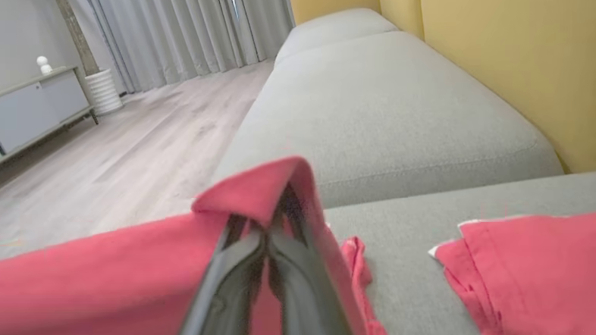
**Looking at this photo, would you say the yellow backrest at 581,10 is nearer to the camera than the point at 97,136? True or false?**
true

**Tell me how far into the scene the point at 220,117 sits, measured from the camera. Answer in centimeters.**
224.1

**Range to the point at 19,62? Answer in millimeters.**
2598

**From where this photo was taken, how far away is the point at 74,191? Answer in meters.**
1.724

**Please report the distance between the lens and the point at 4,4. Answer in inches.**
100.0

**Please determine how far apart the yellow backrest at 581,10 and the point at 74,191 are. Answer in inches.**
75.7

